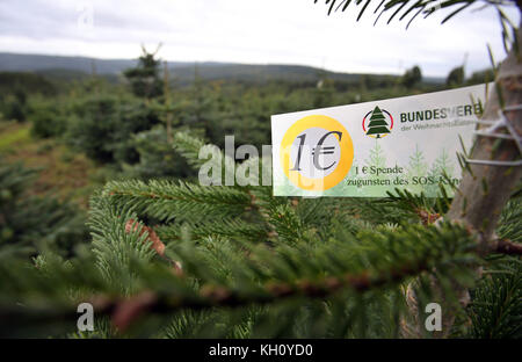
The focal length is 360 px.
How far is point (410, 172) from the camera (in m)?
0.198
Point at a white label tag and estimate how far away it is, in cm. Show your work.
Position in the image: (376, 146)
Edge pixels: (274, 165), (473, 128)
Apparent span = sqrt((473 - 274)^2 + (165 - 128)^2) = 202 px
Physical span: about 11.5 cm
Distance from the camera = focal length * physical span / apparent span = 360 * 11.5 / 202 = 20.5 cm
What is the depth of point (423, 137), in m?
0.192
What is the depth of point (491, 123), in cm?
13.0
